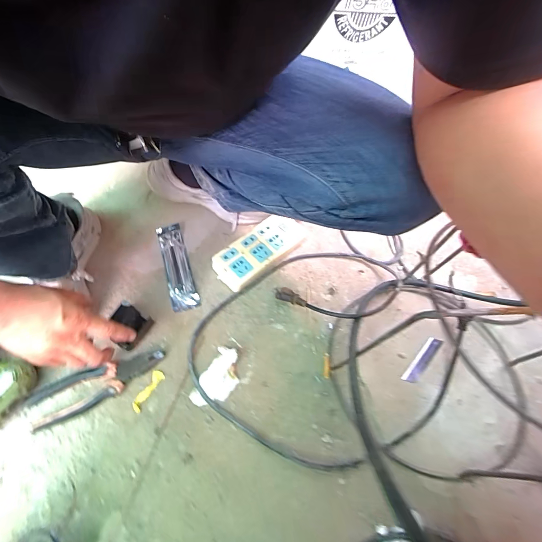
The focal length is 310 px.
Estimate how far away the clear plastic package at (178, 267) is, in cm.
58.6
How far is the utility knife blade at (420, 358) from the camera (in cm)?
50.4
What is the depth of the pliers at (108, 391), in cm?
46.1
